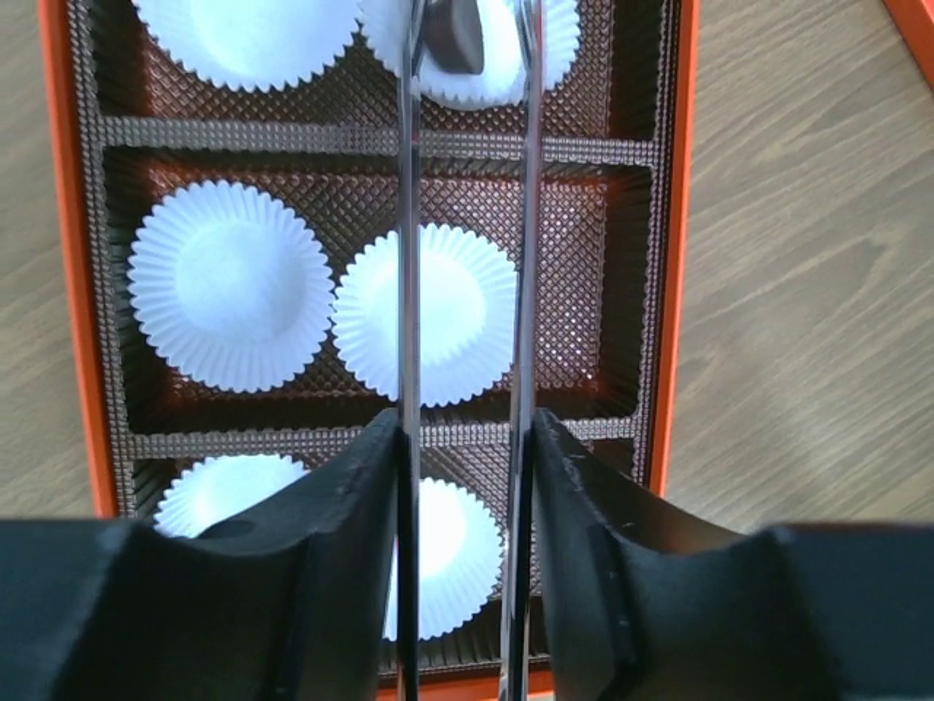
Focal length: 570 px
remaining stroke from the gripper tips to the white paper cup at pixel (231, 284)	2.6in
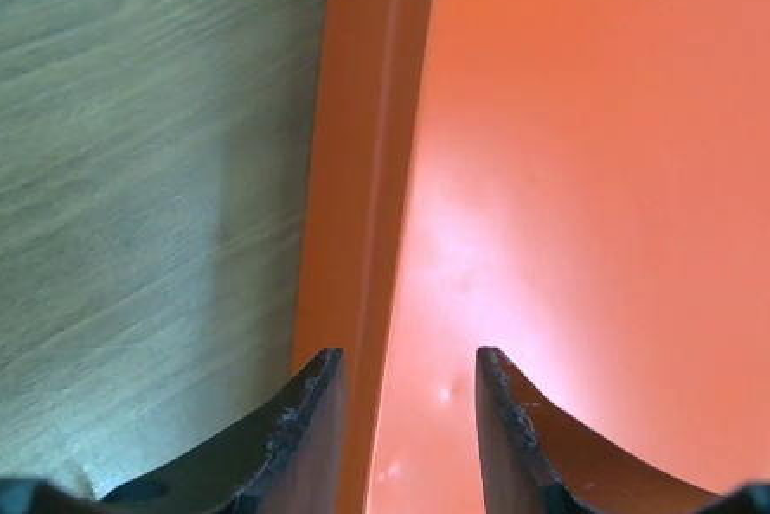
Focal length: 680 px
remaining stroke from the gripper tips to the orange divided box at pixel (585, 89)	4.3in
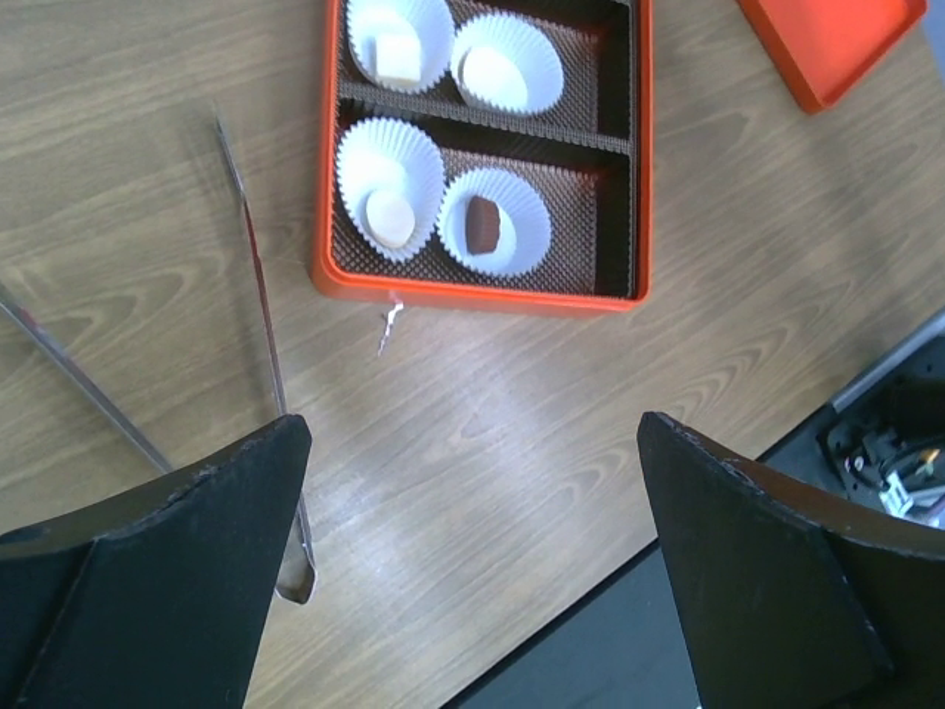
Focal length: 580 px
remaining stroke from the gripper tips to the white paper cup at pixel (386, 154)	8.5in
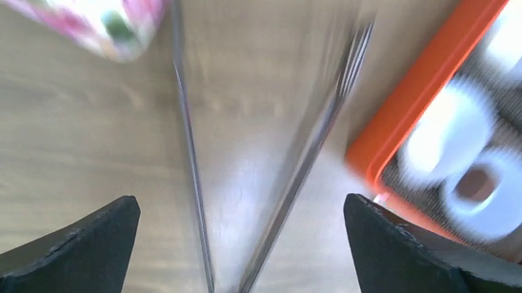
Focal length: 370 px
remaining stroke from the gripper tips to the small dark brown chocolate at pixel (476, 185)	3.6in
